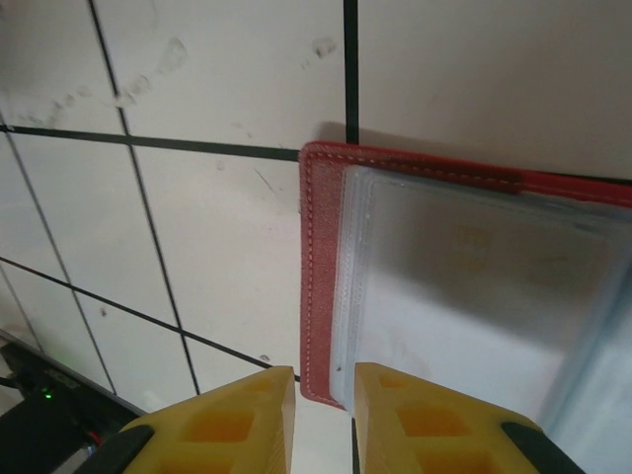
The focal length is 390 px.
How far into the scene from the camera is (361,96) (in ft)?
0.339

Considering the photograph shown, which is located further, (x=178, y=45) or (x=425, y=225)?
(x=178, y=45)

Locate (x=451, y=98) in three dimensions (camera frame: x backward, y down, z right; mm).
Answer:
(-93, -34, 32)

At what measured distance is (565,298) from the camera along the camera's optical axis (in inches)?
3.49

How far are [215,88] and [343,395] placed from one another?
119 millimetres

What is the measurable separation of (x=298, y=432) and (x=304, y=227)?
11.8 centimetres

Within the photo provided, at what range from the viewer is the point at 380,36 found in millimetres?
94

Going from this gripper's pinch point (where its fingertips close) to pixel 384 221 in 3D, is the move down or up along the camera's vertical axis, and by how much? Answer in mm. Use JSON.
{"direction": "up", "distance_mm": 40}

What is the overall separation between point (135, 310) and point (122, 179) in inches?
3.30

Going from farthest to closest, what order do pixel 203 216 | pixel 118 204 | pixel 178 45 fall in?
1. pixel 118 204
2. pixel 203 216
3. pixel 178 45

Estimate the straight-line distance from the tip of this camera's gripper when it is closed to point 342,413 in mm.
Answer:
81

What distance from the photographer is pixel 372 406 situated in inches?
2.71

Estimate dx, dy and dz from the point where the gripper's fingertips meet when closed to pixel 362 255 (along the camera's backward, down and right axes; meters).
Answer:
(-0.023, -0.030, 0.012)

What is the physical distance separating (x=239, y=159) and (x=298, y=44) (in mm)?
43

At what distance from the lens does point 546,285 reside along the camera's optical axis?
0.294ft

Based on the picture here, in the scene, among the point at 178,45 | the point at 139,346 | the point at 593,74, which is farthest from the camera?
the point at 139,346

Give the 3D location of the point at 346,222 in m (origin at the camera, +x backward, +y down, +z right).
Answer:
(-0.116, -0.005, 0.009)

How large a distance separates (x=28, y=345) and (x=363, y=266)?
379 mm

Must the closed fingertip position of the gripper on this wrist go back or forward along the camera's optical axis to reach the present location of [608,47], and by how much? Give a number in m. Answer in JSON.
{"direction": "back", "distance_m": 0.018}

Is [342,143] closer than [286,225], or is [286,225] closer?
[342,143]

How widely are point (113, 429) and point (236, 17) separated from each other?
322 millimetres

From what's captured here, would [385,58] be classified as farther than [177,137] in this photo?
No

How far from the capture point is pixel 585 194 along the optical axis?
85 millimetres

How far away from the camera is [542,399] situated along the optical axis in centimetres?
10.4

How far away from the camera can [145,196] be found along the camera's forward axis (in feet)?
0.554

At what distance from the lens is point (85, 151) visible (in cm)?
17.7

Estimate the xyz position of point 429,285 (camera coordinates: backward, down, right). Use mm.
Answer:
(-106, 12, 31)
